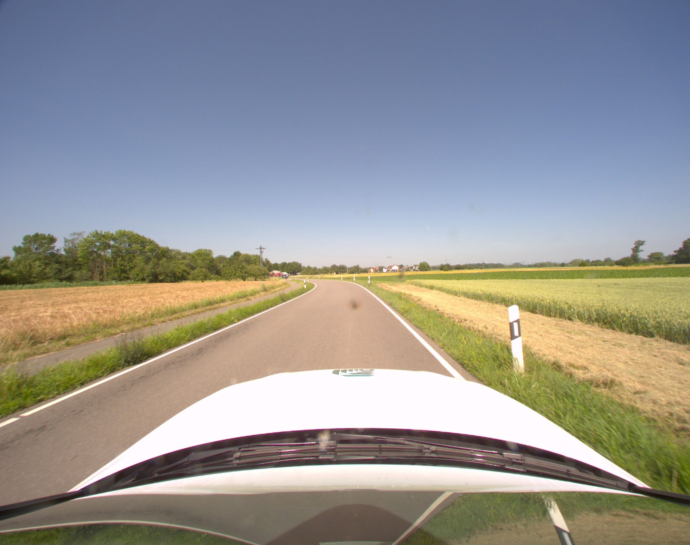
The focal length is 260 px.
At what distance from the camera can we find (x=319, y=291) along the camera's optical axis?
77.7ft

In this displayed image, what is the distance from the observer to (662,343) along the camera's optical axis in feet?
21.8

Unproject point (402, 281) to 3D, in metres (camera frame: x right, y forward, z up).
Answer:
(9.41, 45.87, -1.94)

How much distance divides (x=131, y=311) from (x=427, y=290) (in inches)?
931

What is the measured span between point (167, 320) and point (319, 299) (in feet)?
25.4

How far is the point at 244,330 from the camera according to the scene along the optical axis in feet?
24.7

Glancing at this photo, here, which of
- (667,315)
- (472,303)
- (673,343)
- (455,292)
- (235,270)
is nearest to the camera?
(673,343)

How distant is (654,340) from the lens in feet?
22.9

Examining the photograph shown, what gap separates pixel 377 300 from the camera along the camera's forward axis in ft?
44.2

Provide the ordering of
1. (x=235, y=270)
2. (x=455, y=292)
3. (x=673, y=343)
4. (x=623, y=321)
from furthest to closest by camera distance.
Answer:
(x=235, y=270), (x=455, y=292), (x=623, y=321), (x=673, y=343)

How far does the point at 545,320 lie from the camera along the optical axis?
9.94 metres

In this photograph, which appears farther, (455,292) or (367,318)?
(455,292)

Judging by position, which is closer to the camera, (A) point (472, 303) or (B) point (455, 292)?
(A) point (472, 303)

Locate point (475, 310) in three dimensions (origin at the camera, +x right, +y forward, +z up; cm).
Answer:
(612, 1264, -190)

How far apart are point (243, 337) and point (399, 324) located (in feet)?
13.8

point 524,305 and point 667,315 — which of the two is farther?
point 524,305

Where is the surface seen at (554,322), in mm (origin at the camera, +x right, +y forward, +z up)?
(7574, 9551, -1881)

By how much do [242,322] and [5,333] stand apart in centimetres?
608

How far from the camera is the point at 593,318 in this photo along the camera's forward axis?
9460mm

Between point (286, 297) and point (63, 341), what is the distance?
1031 cm

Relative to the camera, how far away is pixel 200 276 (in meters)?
74.4

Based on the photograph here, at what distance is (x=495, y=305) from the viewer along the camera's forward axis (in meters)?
14.1

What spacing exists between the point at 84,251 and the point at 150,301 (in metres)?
91.7
